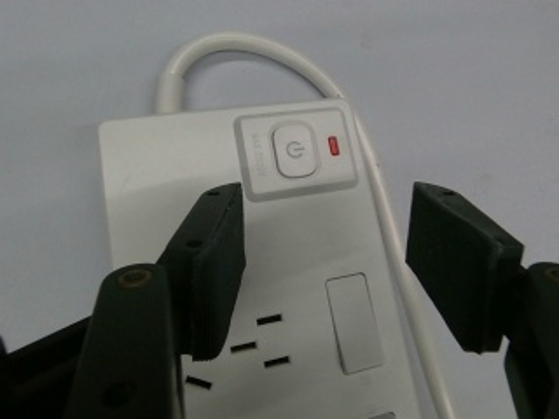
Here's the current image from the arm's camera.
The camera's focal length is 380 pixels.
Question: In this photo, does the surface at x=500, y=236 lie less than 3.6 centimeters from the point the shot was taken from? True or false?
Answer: false

